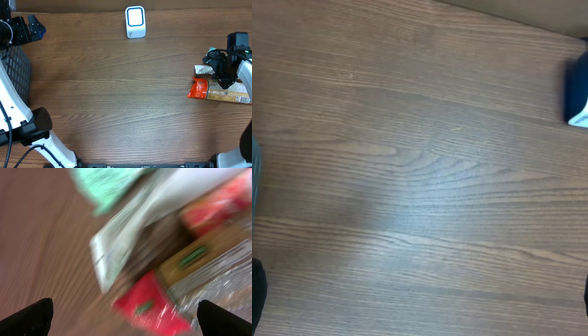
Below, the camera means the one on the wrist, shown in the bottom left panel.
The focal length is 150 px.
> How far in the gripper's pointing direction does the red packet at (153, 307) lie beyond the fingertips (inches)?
Around 1.7 in.
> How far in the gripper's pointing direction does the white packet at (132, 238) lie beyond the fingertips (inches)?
Around 4.2 in.
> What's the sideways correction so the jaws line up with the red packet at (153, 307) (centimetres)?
Right: 2.7 cm.
